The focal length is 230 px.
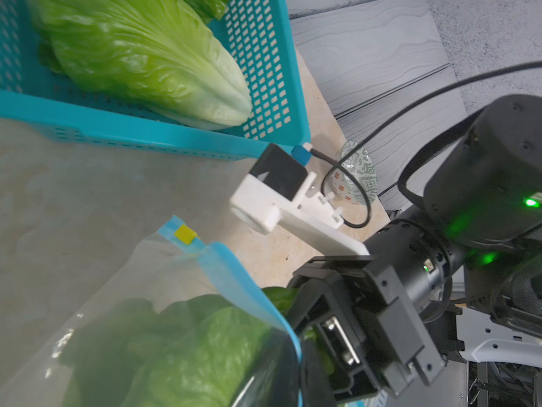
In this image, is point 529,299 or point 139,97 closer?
point 529,299

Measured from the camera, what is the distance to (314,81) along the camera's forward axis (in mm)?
463

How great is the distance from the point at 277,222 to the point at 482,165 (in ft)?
0.327

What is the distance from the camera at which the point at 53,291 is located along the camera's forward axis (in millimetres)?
190

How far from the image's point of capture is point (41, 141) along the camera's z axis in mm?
206

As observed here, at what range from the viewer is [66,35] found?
6.51 inches

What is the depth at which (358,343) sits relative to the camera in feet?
0.363

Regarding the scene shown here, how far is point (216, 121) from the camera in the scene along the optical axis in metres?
0.246

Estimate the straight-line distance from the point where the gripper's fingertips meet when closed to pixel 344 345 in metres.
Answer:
0.037

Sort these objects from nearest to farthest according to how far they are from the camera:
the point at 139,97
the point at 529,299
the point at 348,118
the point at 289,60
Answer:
the point at 529,299 → the point at 139,97 → the point at 289,60 → the point at 348,118

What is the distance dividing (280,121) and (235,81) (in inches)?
2.32

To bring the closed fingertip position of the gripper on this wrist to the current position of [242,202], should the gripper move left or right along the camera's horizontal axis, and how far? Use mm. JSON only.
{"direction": "left", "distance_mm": 23}

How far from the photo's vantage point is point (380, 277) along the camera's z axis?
98 mm

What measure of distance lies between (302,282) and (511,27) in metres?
0.504

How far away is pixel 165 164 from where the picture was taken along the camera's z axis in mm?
260

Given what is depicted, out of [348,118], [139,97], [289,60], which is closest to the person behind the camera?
[139,97]

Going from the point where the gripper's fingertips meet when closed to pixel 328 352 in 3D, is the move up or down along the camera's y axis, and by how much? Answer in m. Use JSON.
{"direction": "down", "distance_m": 0.019}

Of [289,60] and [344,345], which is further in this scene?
[289,60]

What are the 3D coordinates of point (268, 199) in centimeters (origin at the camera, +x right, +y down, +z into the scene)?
(0.0, -0.2, 12.5)

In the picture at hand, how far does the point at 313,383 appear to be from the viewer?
0.211 feet

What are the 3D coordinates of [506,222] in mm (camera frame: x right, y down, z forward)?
(108, 8, 95)

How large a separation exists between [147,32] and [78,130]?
0.098 m

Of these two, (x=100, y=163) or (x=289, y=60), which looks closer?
(x=100, y=163)

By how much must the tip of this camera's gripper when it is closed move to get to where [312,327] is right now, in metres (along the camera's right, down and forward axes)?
(0.013, 0.006, 0.021)

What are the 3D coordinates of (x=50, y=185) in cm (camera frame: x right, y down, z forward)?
(-17.8, -1.4, 20.3)

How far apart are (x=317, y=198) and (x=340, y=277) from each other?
0.048 metres

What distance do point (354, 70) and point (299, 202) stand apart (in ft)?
1.473
